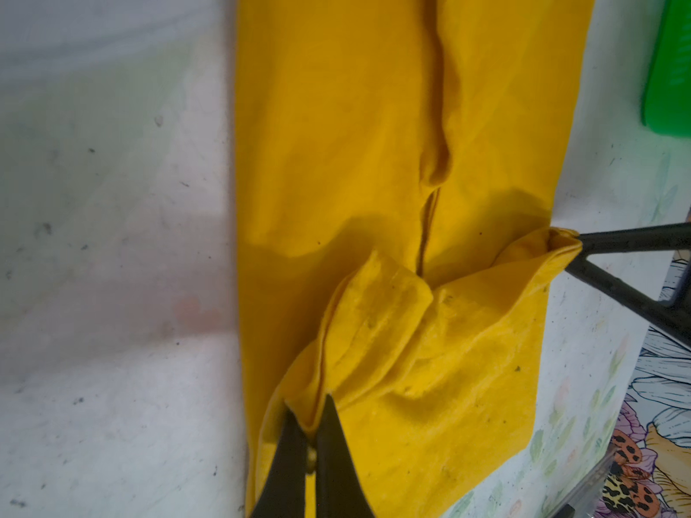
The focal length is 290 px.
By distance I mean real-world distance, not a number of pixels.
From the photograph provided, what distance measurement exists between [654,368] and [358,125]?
0.783 metres

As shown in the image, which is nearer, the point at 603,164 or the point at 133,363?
the point at 133,363

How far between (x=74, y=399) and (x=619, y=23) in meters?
0.372

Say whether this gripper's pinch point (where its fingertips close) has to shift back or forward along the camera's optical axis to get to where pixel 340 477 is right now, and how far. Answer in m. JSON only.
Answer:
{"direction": "back", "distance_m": 0.030}

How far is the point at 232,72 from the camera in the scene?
8.5 cm

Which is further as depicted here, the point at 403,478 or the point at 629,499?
the point at 629,499

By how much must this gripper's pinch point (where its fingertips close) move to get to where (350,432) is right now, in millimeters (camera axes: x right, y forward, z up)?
(13, 39, -25)

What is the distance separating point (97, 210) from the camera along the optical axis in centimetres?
7.5

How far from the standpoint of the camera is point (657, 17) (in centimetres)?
26.3

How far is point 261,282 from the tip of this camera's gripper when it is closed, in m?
0.045

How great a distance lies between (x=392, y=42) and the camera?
10.1 cm

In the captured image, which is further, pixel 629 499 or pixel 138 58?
pixel 629 499

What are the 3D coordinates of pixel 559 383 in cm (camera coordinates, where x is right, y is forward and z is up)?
(22.8, 34.9, -12.5)

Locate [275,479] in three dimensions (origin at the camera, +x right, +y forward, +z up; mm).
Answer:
(-16, 63, -45)

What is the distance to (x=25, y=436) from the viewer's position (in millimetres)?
77

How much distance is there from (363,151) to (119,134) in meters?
0.076

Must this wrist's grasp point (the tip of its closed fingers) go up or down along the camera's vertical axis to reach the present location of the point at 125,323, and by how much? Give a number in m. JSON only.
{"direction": "up", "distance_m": 0.029}

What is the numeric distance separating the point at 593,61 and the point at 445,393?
0.233 metres

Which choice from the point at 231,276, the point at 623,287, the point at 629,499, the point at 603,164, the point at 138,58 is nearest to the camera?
the point at 138,58

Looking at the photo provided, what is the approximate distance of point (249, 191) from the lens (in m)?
0.092

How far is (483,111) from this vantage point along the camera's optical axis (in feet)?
0.410

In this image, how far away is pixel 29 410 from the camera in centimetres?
7.7

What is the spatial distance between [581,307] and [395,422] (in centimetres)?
28.5

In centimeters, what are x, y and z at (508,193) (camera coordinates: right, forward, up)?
(9.0, 17.5, 3.5)

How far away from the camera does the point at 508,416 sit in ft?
0.721

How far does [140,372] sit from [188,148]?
0.072m

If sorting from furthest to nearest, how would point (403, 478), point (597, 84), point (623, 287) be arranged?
point (597, 84) > point (623, 287) > point (403, 478)
